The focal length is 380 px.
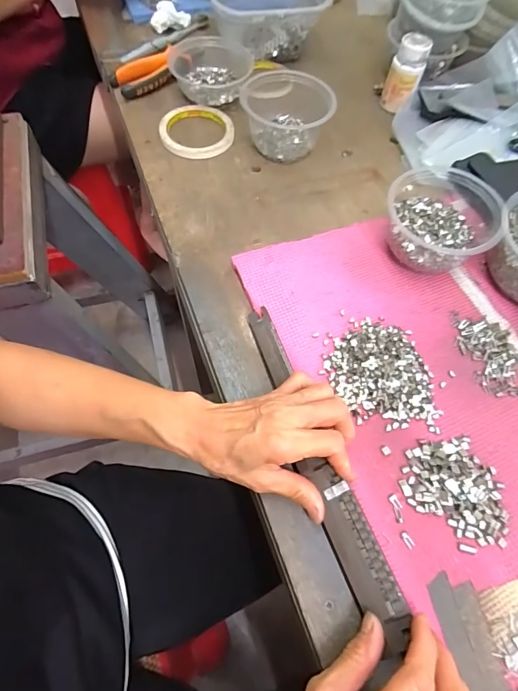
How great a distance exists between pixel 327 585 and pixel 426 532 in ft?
0.290

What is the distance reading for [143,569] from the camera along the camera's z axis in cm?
53.0

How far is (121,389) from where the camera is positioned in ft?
1.076

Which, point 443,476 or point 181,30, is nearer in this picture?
point 443,476

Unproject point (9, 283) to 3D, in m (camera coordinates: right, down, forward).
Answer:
(-0.298, -0.074, 0.458)

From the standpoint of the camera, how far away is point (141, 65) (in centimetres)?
54.9

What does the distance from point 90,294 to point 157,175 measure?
0.632 meters

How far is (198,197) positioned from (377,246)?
222 mm

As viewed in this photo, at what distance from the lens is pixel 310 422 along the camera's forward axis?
0.295m

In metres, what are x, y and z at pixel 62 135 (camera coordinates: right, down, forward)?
(-0.431, -0.461, 0.842)

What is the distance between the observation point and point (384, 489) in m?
0.320

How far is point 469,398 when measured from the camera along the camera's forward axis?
35.9 centimetres

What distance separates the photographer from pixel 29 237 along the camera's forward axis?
0.483 metres

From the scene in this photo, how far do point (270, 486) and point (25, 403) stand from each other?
0.213 meters

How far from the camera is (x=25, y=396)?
0.316 m

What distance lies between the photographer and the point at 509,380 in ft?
1.204

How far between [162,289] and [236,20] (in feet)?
2.407

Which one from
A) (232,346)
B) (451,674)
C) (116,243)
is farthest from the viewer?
(116,243)

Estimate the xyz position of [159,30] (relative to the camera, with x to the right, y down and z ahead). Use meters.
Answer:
(-0.160, -0.505, 0.615)

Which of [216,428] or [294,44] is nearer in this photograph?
[216,428]

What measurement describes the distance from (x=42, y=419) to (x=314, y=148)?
450mm

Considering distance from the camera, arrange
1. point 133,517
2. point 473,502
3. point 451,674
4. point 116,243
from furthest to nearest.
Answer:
point 116,243 > point 133,517 > point 473,502 > point 451,674
